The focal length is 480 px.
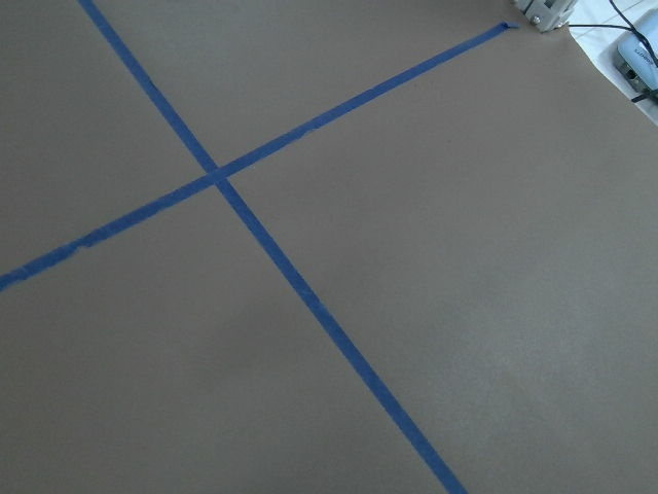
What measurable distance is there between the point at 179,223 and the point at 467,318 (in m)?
0.214

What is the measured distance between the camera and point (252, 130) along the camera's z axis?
372 millimetres

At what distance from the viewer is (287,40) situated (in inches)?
16.50

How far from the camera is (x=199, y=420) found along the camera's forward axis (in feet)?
0.915

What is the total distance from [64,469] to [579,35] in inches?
30.34

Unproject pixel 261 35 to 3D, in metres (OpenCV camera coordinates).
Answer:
(-0.060, -0.183, 0.415)

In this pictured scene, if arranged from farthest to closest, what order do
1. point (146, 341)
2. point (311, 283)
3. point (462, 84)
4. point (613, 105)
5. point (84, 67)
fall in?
point (613, 105)
point (462, 84)
point (84, 67)
point (311, 283)
point (146, 341)

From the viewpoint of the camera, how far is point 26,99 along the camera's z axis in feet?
1.126

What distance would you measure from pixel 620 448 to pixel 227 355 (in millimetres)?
274

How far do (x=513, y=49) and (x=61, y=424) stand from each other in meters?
0.492

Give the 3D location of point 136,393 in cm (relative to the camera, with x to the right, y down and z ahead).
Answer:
(-11.3, 8.7, 27.8)

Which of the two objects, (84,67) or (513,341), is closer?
(513,341)

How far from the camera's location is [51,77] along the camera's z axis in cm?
35.5

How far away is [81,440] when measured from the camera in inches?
10.34

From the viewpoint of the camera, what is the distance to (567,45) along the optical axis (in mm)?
491

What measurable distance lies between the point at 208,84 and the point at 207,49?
38 millimetres

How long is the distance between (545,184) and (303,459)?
11.76 inches

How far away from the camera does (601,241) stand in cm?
39.7

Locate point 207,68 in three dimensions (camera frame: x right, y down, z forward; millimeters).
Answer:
(-100, -144, 388)

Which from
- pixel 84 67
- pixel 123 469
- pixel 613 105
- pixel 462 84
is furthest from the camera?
pixel 613 105

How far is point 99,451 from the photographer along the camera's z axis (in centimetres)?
26.2

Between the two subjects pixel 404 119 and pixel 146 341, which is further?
pixel 404 119

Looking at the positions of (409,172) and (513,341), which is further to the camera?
(409,172)
